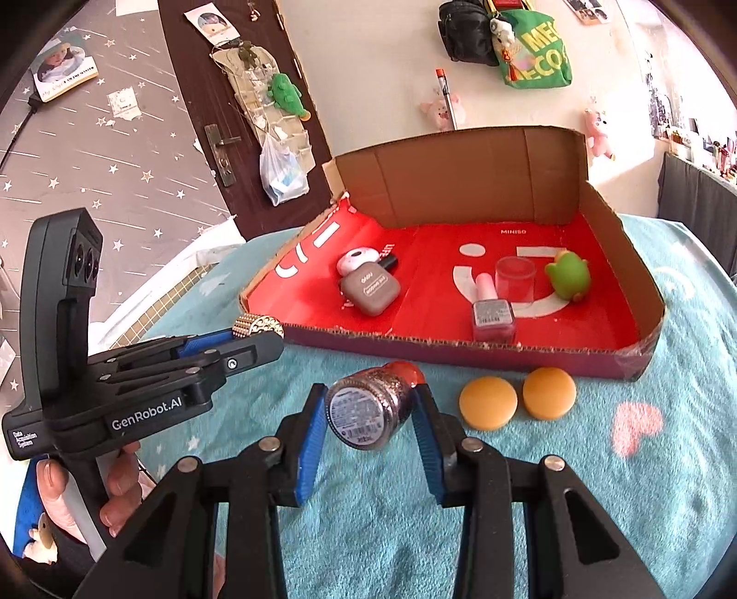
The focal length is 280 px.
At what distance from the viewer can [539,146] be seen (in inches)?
10.03

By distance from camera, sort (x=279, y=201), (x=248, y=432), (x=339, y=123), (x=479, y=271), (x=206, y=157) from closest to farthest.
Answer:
(x=248, y=432), (x=479, y=271), (x=206, y=157), (x=279, y=201), (x=339, y=123)

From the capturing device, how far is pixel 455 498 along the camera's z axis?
0.065 m

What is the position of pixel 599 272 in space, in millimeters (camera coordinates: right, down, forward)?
(225, -47, 205)

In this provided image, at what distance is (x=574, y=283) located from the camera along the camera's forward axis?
0.201 meters

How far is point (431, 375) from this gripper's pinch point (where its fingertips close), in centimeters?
9.4

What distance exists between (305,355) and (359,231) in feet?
0.731

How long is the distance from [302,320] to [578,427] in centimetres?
27.6

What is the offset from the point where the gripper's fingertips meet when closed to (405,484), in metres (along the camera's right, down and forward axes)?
(0.021, 0.065, 0.023)

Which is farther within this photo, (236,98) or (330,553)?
(236,98)

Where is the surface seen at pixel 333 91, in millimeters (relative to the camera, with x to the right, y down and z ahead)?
(-191, -1206, 1124)

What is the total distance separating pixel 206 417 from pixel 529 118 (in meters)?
1.503

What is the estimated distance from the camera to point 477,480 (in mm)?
63

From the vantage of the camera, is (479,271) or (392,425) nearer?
(392,425)

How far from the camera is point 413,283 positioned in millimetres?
301

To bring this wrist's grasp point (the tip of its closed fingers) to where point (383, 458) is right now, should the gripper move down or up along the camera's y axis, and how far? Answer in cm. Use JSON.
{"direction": "down", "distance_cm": 5.4}

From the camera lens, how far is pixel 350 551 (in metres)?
0.125

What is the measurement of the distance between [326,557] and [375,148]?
0.454 metres

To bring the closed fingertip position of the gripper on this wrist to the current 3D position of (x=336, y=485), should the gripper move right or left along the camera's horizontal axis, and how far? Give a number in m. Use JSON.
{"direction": "left", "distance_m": 0.023}

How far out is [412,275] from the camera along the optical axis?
1.026 ft

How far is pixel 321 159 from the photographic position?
4.353 ft

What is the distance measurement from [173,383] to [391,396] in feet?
0.280

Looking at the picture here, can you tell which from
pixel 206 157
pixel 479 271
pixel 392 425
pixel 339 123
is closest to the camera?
pixel 392 425

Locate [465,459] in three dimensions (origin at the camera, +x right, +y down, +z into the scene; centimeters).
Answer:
(2.9, 4.1, 7.3)

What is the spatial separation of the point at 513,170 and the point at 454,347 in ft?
0.910

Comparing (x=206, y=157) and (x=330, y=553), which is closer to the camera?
(x=330, y=553)

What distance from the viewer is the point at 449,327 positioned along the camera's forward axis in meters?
0.238
